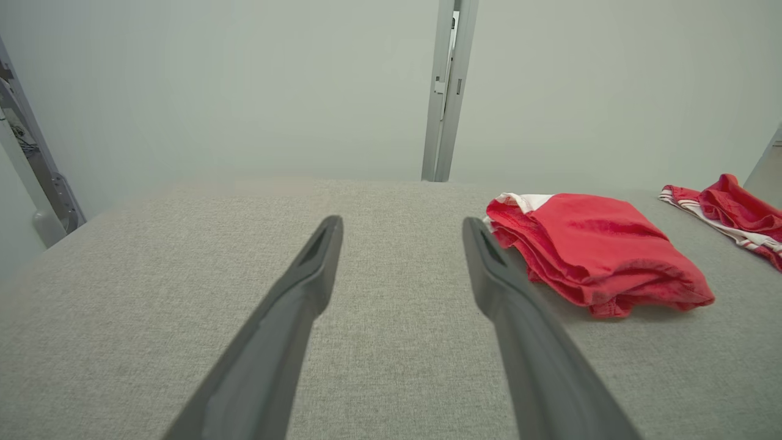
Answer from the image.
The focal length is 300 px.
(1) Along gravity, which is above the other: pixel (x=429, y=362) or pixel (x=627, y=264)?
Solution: pixel (x=627, y=264)
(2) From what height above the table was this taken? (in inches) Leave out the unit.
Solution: 8.3
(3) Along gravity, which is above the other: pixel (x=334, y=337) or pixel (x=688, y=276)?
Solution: pixel (x=688, y=276)
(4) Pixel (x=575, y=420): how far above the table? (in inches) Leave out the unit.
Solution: 6.0
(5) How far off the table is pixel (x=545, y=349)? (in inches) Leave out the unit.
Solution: 6.0
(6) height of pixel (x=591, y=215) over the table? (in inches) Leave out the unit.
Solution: 2.3
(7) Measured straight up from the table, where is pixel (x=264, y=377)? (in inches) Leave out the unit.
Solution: 6.0
